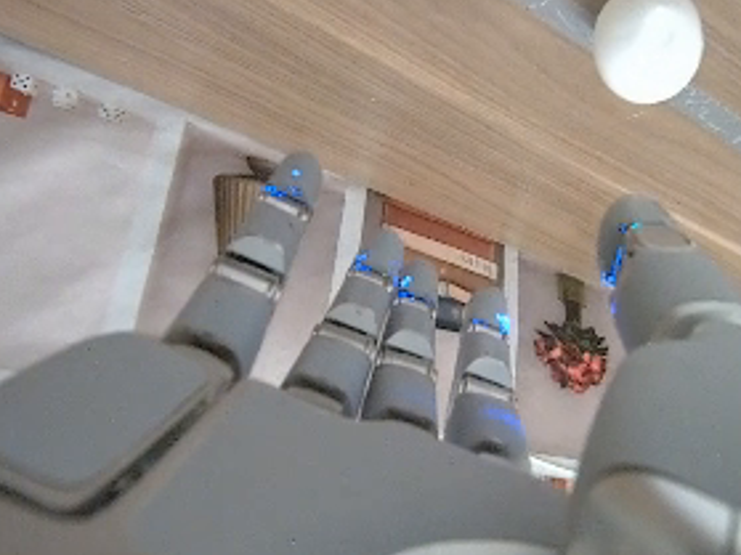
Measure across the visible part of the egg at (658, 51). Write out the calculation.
Physical size ≈ 4.8 cm
Endpoints: (607, 0), (690, 83)
Size in pixels = √((690 − 607)² + (83 − 0)²) = 117 px
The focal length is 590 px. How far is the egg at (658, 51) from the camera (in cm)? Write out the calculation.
Depth = focal length × physical size ÷ size in pixels = 590 × 4.8 ÷ 117 = 24.2 cm
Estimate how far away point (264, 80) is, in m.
0.383
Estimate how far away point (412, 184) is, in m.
0.487
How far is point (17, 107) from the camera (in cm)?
39.2
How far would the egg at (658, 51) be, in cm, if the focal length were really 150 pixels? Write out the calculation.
Depth = focal length × physical size ÷ size in pixels = 150 × 4.8 ÷ 117 = 6.2 cm
